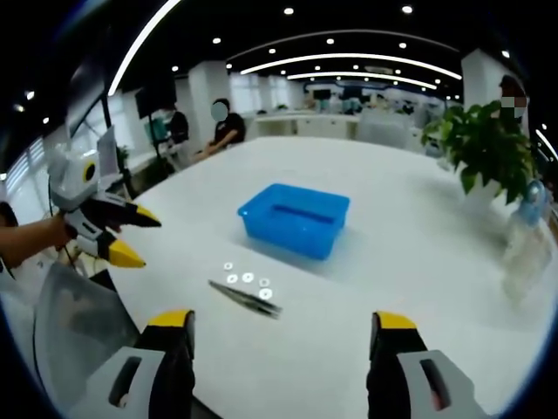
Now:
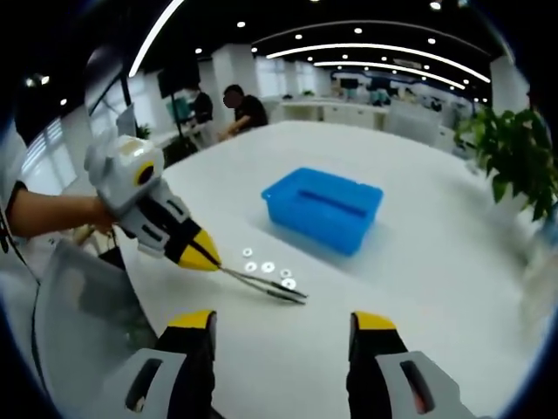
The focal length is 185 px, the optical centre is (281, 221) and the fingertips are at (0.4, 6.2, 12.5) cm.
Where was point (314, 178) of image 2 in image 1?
[286, 193]
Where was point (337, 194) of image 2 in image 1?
[308, 205]
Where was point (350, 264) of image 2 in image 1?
[323, 268]
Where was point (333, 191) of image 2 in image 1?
[304, 203]
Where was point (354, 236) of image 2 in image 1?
[325, 243]
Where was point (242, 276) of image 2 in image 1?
[224, 288]
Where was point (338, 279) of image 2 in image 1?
[315, 283]
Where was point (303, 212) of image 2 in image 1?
[277, 225]
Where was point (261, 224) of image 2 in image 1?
[239, 240]
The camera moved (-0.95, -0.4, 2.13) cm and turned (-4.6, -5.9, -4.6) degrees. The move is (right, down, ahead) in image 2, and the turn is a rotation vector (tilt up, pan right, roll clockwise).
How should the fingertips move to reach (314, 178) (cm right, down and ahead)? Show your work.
Match in image 1: (286, 193)
Lens distortion: small
Without the rotation = (286, 193) rotated by (4.6, 5.9, 4.6) degrees = (308, 179)
Shift in x = 308 - 314 = -6 px, too small to triangulate
Depth ~ 34.3 cm
Right of the camera ~ 6.3 cm
Down from the camera ~ -8.2 cm
From the fingertips = (right, down, depth) - fingertips = (6.3, -8.2, 34.3) - (0.4, 6.2, 12.5) = (5.9, -14.4, 21.8) cm
Between the fingers? no
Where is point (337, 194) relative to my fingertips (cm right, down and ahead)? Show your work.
Match in image 1: (308, 205)
Lens distortion: small
Without the rotation = (308, 205) rotated by (4.6, 5.9, 4.6) degrees = (330, 192)
Shift in x = 330 - 337 = -7 px, too small to triangulate
Depth ~ 32.5 cm
Right of the camera ~ 10.3 cm
Down from the camera ~ -5.0 cm
From the fingertips = (right, down, depth) - fingertips = (10.3, -5.0, 32.5) - (0.4, 6.2, 12.5) = (9.9, -11.2, 20.0) cm
Between the fingers? no
